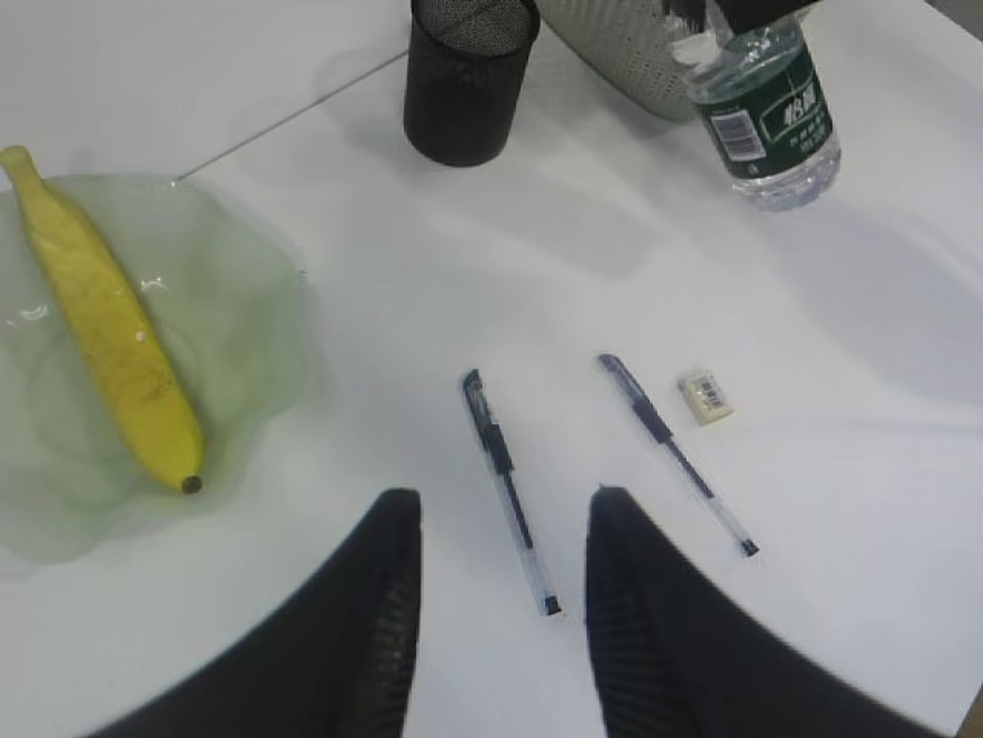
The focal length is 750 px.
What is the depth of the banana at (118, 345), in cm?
38.5
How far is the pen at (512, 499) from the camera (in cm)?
43.4
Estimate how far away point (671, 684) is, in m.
0.07
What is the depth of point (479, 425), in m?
0.46
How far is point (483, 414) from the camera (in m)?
0.46
